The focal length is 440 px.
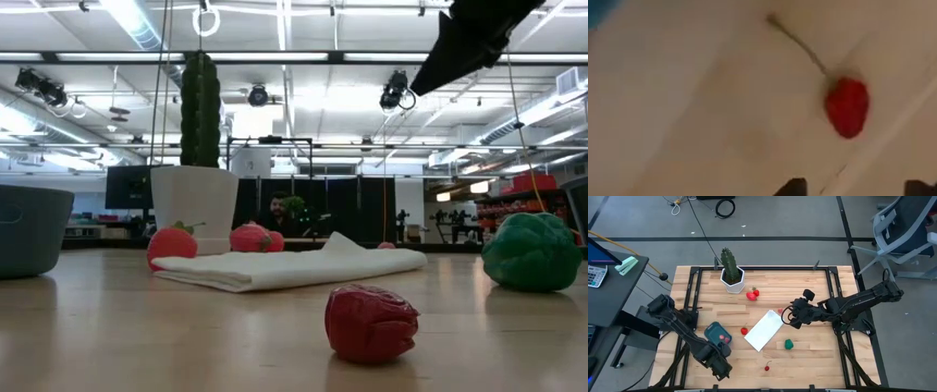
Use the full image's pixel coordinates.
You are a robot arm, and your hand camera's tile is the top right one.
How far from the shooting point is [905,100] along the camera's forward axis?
0.204 metres

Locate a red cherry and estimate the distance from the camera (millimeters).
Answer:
(847, 106), 195 millimeters

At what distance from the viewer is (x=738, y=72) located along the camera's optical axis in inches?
7.85

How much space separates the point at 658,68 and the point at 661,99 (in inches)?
0.59

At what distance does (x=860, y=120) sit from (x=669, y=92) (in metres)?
0.087

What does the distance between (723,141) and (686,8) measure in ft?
0.211

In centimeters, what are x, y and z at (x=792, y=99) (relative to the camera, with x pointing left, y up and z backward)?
(-1.5, -0.1, -20.4)

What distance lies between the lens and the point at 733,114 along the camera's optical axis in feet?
0.683

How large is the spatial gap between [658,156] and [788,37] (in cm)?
8.6

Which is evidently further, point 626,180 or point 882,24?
point 626,180

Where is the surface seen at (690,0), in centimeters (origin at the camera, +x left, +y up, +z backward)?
(2.9, 3.9, -18.7)

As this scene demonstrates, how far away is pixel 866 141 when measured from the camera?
21.4 centimetres

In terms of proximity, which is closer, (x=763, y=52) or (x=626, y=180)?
(x=763, y=52)

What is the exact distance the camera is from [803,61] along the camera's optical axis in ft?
0.645

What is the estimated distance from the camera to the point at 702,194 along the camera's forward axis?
0.745 ft

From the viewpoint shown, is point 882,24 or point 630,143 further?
point 630,143

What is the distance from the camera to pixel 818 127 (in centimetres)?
21.1

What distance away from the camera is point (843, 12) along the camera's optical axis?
187mm
